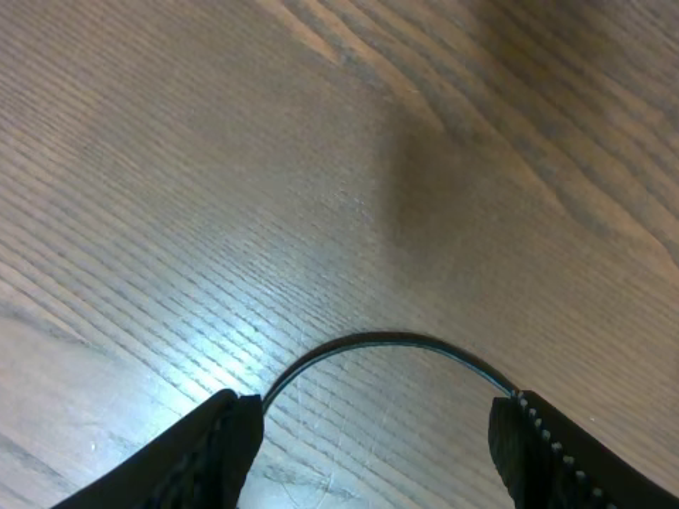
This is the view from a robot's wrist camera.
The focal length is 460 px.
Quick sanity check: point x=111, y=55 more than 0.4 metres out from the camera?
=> No
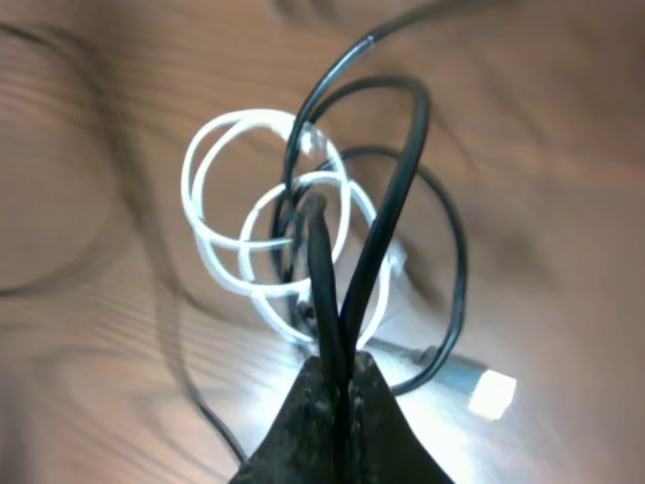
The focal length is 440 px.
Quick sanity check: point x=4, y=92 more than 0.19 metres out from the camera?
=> Yes
